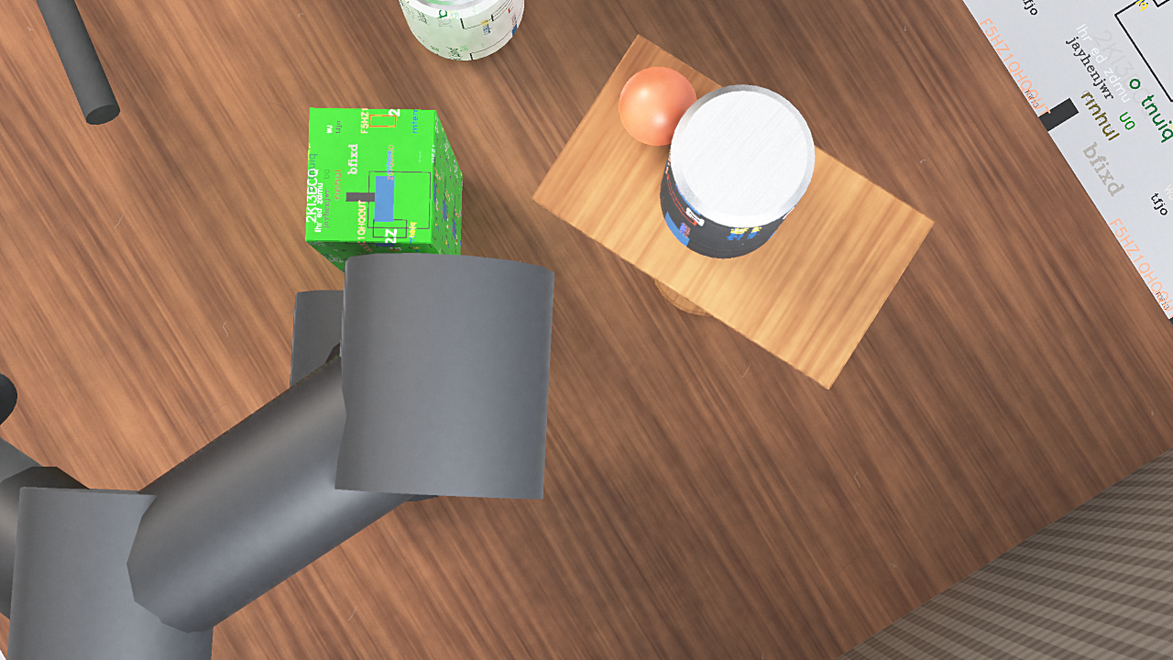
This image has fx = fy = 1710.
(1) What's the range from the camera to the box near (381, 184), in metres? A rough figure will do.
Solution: approx. 0.91 metres
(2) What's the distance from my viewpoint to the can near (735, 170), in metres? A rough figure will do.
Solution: approx. 0.77 metres
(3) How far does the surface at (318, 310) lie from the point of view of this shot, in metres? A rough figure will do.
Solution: approx. 0.88 metres
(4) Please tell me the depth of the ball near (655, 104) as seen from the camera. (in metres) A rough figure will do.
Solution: approx. 0.86 metres
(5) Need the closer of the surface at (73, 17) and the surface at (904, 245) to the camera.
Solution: the surface at (904, 245)
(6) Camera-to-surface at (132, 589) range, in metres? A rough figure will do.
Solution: approx. 0.76 metres
